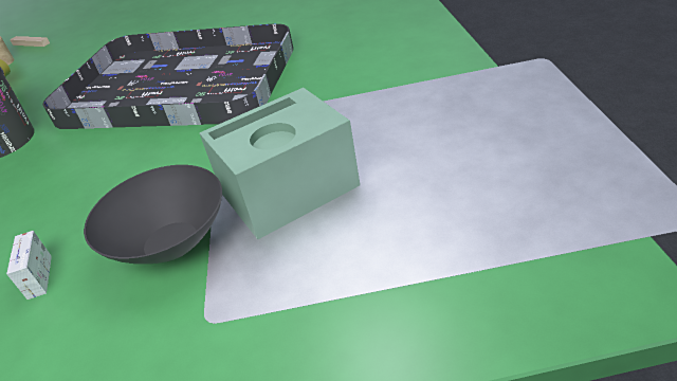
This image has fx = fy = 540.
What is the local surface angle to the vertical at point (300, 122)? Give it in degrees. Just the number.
90
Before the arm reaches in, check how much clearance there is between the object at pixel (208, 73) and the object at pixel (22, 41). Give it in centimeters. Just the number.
21.0
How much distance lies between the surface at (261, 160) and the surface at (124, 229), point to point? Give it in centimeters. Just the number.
16.3
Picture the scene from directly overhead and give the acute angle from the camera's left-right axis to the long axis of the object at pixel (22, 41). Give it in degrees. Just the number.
22
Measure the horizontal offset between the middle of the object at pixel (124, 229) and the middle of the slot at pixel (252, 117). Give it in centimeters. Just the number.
12.2
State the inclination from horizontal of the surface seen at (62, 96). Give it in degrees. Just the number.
90
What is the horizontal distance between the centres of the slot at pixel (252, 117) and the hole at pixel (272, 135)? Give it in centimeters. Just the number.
4.4
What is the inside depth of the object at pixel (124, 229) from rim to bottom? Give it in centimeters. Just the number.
4.5
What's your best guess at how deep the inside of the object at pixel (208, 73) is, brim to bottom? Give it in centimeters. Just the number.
2.9
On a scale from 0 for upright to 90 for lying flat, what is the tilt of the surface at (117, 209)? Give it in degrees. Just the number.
37
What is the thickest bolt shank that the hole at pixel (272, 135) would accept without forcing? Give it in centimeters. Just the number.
4.4
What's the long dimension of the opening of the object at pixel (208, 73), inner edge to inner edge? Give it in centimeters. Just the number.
30.9
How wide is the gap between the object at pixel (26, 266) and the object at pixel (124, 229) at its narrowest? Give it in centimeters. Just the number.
5.5
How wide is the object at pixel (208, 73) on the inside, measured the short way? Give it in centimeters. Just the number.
22.8
